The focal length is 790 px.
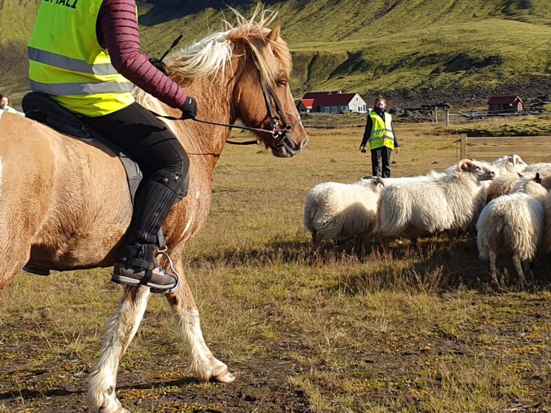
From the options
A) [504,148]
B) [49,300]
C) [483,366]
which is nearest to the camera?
[483,366]

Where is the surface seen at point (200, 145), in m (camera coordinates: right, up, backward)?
(-0.57, 0.48, -6.29)

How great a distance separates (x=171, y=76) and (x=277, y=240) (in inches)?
318

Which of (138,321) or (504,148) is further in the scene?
(504,148)

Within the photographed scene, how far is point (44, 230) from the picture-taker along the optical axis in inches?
205

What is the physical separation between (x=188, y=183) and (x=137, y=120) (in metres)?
0.65

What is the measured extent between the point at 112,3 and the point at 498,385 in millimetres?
4076

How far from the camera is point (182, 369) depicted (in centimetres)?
718

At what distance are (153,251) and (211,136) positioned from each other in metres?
1.16

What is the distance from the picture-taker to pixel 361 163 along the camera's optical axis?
34064 mm

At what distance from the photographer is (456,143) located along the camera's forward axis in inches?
1881

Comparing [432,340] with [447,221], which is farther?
[447,221]

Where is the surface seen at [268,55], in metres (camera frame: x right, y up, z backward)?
(-0.05, 1.23, -6.45)

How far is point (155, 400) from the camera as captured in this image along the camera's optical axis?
21.0 feet

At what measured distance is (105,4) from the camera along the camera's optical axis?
203 inches

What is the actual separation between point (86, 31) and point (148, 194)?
3.75 feet

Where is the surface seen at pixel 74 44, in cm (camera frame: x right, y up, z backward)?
(-127, 105, -530)

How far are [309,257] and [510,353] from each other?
215 inches

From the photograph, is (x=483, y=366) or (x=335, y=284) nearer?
(x=483, y=366)

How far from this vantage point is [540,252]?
10.4 metres

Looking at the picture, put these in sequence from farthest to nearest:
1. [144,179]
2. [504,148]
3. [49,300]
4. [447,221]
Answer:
1. [504,148]
2. [447,221]
3. [49,300]
4. [144,179]

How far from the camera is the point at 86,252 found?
5482 millimetres

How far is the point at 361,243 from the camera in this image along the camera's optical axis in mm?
13096
